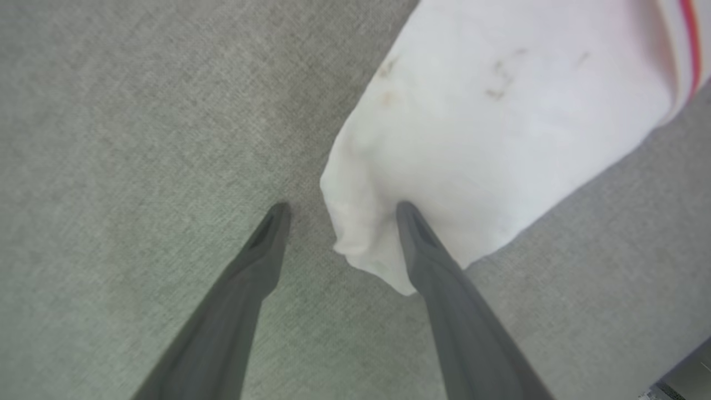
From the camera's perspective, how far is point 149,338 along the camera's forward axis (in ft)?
0.364

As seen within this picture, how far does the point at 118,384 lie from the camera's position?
117mm

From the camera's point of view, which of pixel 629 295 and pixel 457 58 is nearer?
pixel 457 58

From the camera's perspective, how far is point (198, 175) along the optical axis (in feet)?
0.317

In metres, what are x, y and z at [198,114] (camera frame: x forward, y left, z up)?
(0.093, 0.053, 0.027)

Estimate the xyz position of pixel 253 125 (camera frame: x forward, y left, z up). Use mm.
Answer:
(93, 34, 23)

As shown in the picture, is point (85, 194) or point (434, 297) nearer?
point (434, 297)

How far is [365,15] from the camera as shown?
0.085 meters

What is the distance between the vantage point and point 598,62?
0.287 ft

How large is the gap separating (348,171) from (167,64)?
0.072m

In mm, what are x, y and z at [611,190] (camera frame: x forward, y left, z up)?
(97, -97, 1)

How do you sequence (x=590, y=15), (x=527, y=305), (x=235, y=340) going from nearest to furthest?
(x=235, y=340) < (x=590, y=15) < (x=527, y=305)

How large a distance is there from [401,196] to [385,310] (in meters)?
0.046

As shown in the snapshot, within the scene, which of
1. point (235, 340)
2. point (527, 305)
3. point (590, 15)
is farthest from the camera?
point (527, 305)

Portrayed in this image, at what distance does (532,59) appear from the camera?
88 mm

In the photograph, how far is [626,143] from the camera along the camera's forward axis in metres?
0.093

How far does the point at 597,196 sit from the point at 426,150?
68 millimetres

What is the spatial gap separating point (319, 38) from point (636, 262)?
6.03 inches

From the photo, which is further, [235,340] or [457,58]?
[457,58]

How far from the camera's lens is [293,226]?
99 millimetres

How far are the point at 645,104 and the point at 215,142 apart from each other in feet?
0.500

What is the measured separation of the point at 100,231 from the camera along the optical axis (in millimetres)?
103

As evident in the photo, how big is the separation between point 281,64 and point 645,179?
0.456 feet
